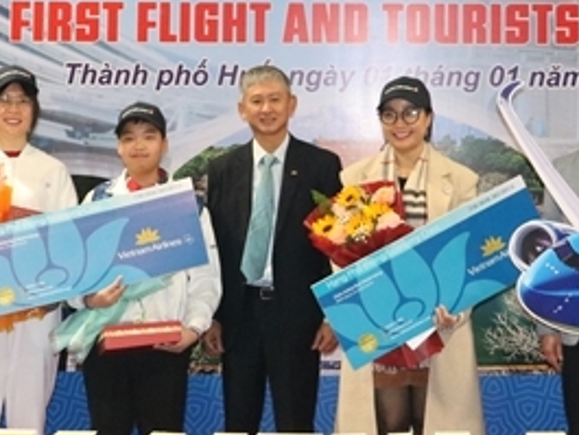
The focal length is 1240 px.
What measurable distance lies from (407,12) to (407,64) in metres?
0.18

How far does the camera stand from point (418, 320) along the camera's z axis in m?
3.50

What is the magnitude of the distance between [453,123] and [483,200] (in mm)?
904

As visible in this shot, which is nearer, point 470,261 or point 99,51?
point 470,261

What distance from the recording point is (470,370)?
3.87m

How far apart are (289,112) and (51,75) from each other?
93cm

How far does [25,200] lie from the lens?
12.7ft

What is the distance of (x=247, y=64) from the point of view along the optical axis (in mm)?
4313

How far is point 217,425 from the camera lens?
4514 millimetres

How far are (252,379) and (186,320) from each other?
0.31m

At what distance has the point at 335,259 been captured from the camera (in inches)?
143

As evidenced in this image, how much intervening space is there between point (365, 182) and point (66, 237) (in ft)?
2.90

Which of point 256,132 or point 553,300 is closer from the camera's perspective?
point 553,300

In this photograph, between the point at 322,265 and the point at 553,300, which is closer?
the point at 553,300

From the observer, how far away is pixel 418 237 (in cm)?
346

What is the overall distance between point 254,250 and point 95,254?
20.9 inches

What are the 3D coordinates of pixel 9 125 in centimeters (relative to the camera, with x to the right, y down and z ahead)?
(-86, -29, 391)

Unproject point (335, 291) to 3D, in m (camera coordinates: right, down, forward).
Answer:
(0.13, 0.21, 3.47)

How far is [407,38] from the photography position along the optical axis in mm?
4257

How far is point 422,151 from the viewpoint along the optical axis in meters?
3.88

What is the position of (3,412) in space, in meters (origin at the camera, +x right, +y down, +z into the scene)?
(-0.88, 0.60, 3.99)
